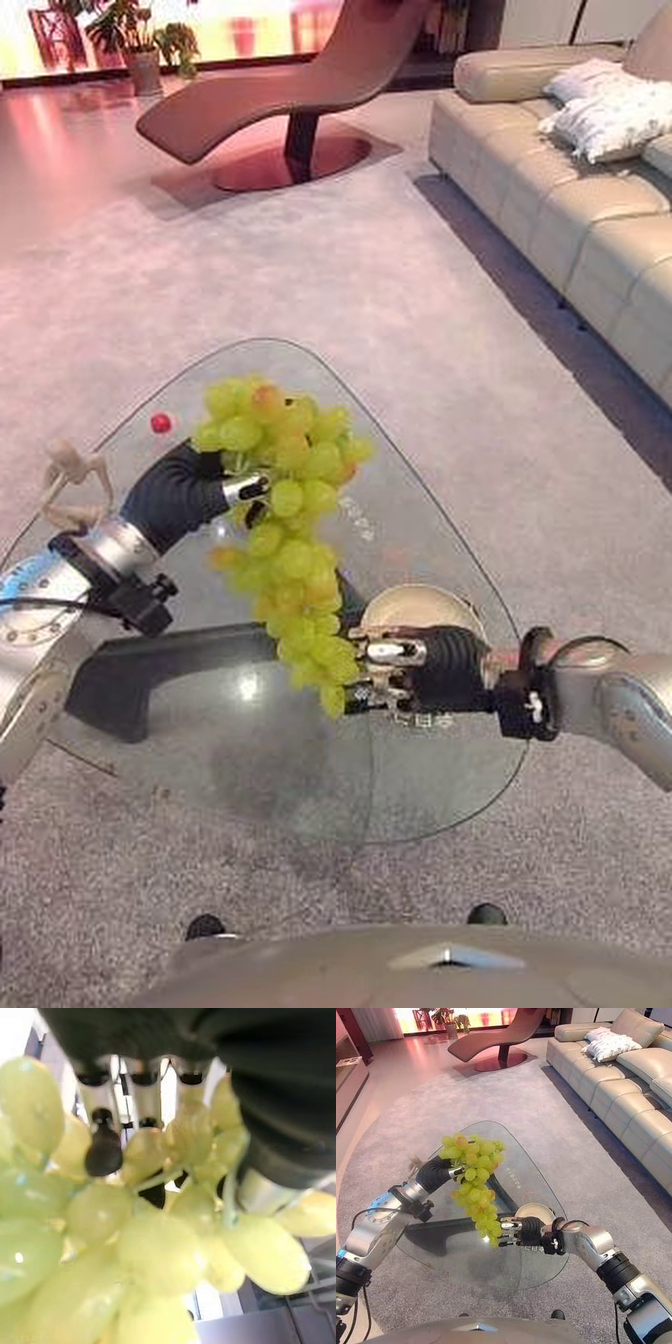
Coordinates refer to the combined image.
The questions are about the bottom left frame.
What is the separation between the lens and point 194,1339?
3.32 inches

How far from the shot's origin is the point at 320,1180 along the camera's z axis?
64 millimetres

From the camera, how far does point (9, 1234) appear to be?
7.9cm

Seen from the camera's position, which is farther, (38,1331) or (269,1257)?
(269,1257)

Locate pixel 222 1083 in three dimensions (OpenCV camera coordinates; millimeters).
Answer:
(25, -43, 117)

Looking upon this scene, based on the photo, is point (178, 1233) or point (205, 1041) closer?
point (205, 1041)

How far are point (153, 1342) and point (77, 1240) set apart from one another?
0.046m

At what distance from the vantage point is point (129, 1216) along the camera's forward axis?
0.098 meters

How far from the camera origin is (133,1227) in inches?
3.56

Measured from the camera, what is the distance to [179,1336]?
84 millimetres

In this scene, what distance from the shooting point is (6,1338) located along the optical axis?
79mm

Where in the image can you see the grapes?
(107, 1243)

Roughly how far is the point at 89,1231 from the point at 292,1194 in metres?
0.071

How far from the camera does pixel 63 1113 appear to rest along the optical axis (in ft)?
0.351

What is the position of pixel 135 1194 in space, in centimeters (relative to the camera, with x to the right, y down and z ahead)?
(-1.4, 0.8, 10.6)

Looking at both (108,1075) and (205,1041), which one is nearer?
(205,1041)

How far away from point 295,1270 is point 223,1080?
0.291ft

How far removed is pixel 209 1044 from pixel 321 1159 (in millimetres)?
38
